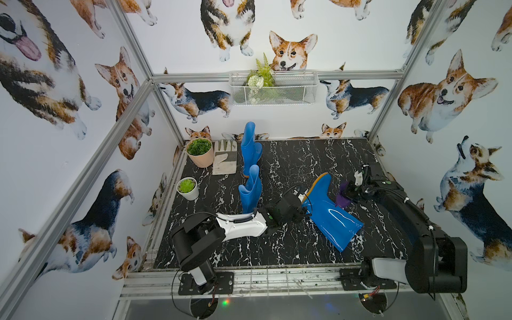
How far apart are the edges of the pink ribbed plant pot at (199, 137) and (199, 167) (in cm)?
16.1
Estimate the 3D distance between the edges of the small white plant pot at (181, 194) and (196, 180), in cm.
9.0
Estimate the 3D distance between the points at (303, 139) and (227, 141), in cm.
48.1
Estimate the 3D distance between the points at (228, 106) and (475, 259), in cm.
118.0
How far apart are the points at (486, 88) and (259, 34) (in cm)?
80.7
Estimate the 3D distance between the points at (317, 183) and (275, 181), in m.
0.220
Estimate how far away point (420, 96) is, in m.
0.884
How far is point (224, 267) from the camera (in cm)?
79.8
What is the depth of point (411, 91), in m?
0.940
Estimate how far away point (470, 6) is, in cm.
66.0
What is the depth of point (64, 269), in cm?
53.1
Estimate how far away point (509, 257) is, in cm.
56.2
